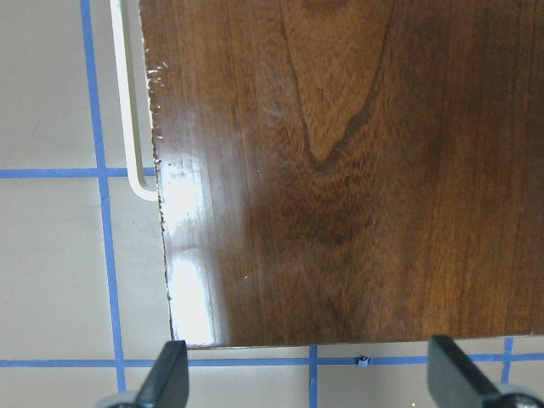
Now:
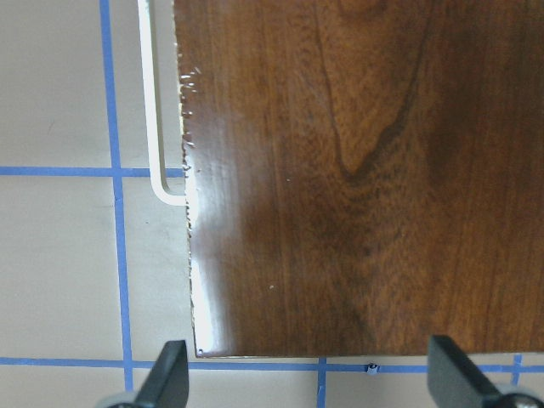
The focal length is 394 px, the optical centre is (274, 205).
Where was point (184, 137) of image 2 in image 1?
[153, 131]
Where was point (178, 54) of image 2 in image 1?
[145, 49]
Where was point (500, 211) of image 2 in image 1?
[470, 196]
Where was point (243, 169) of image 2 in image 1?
[213, 161]
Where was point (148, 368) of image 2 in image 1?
[140, 367]
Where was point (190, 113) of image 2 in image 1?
[159, 107]
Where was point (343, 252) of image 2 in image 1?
[316, 240]
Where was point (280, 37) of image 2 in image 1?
[244, 30]
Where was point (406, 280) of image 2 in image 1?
[380, 268]
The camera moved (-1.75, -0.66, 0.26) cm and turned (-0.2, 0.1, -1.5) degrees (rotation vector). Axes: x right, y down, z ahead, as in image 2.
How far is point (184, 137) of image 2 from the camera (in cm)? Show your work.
In image 1: (153, 131)
Lens distortion: small
Corrected for the turn = (153, 131) rotated by (0.2, -0.1, 1.5) degrees = (154, 126)
Parallax in x = 154 − 184 = -30 px
Pixels from centre = 154 − 274 = -120 px
Depth = (focal length × move right − pixels from centre × move ahead) / parallax = (394 × (-1.75) − (-120) × 0.26) / (-30) = (-689.5 − (-31.2)) / (-30) = -658.3 / (-30) = 21.9 cm
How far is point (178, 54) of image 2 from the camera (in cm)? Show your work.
In image 1: (145, 49)
Lens distortion: small
Corrected for the turn = (145, 49) rotated by (0.2, -0.1, 1.5) degrees = (148, 44)
Parallax in x = 148 − 178 = -30 px
Pixels from centre = 148 − 274 = -126 px
Depth = (focal length × move right − pixels from centre × move ahead) / parallax = (394 × (-1.75) − (-126) × 0.26) / (-30) = (-689.5 − (-32.76)) / (-30) = -656.74 / (-30) = 21.9 cm
